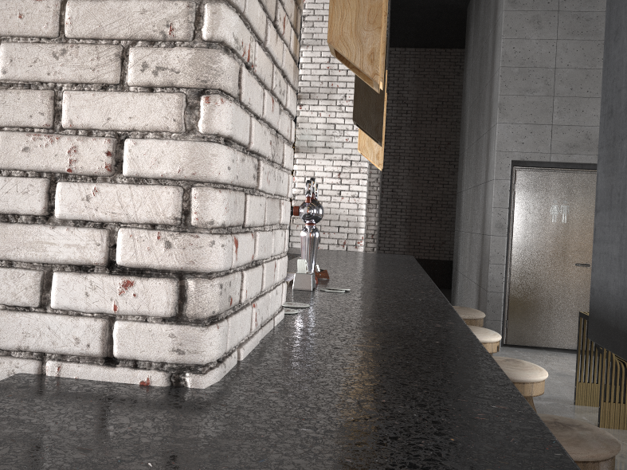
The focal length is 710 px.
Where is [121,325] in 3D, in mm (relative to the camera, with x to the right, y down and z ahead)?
(-287, 135, 1046)

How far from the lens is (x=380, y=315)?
6.51 ft

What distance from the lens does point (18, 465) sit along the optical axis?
2.28 feet

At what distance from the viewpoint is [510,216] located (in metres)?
8.04

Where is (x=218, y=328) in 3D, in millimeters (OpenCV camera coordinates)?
(-145, 143, 1081)

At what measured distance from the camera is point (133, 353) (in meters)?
1.04

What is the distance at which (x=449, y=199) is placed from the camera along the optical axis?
1480 centimetres

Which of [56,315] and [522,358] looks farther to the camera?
[522,358]

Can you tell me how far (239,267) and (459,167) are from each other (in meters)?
10.9

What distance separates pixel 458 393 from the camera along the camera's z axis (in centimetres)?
113

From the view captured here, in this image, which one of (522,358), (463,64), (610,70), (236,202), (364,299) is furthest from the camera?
(463,64)

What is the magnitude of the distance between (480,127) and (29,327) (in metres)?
8.87

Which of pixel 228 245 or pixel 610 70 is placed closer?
pixel 228 245

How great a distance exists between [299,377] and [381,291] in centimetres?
152

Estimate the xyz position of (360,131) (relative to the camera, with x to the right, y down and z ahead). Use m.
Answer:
(0.24, -0.53, 3.60)

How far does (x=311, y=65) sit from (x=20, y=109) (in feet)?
23.7

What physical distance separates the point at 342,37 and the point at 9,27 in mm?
818

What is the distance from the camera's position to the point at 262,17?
1.28 meters

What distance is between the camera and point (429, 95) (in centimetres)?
1480

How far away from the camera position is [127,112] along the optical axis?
1042 mm

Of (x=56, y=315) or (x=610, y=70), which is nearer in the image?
(x=56, y=315)

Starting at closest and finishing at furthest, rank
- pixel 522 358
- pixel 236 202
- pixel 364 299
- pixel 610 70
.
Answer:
pixel 236 202 → pixel 364 299 → pixel 610 70 → pixel 522 358

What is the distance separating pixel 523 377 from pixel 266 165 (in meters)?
1.78
